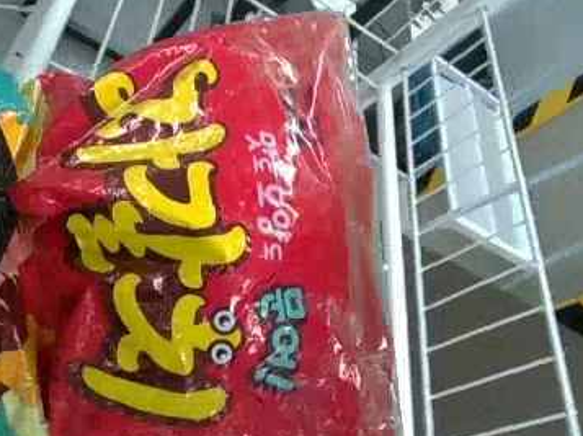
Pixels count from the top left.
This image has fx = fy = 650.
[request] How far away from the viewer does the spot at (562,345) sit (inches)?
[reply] It's roughly 35.8 in from the lens.
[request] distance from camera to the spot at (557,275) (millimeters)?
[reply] Roughly 1581 mm.
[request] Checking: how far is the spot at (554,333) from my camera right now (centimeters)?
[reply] Estimated at 31.1 cm.
